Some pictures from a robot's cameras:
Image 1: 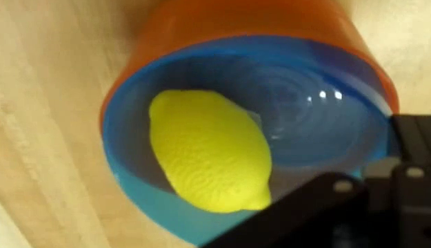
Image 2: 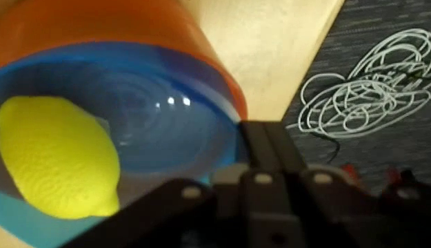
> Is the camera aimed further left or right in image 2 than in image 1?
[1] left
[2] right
2
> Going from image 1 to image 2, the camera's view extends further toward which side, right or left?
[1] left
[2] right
2
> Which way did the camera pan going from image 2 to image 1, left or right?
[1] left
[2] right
1
